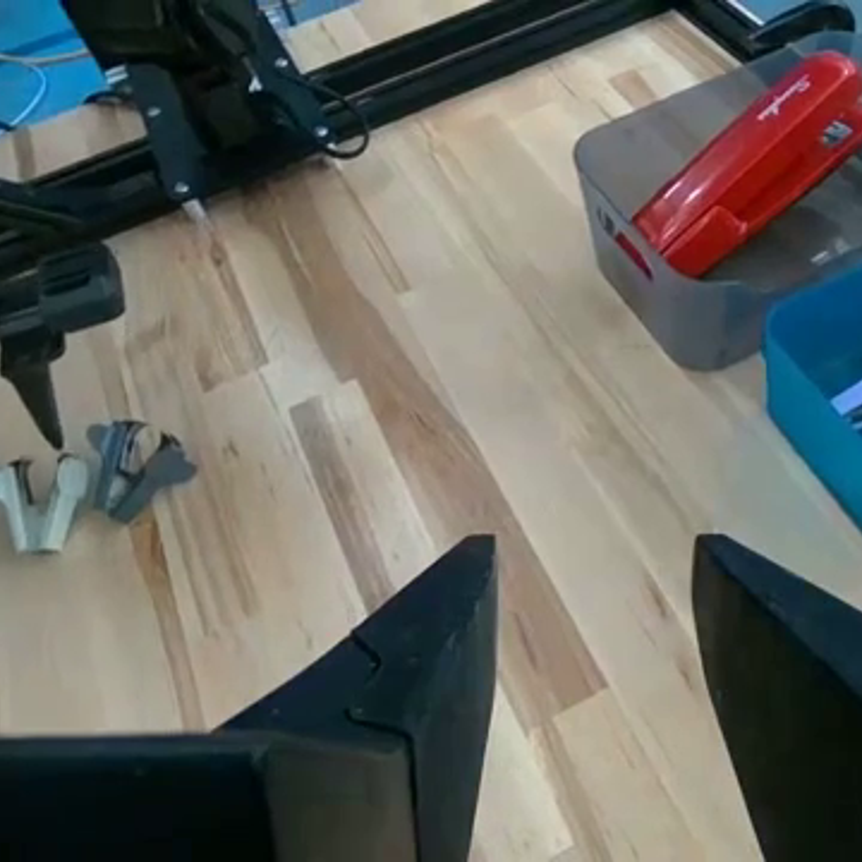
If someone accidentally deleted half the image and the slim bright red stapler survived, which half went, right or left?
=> Left
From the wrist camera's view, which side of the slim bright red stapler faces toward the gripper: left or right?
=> Left
